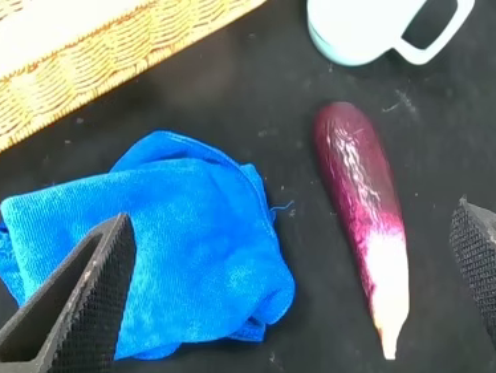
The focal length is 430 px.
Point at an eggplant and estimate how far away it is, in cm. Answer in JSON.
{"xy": [350, 153], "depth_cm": 27.7}
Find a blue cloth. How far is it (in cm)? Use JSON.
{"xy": [211, 291], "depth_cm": 23.4}
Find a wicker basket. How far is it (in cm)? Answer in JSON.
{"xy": [32, 55], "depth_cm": 23.2}
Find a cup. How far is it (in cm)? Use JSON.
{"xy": [356, 27], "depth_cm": 30.1}
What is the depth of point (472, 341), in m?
0.296
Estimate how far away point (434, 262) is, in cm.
30.6
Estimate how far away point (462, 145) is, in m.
0.331
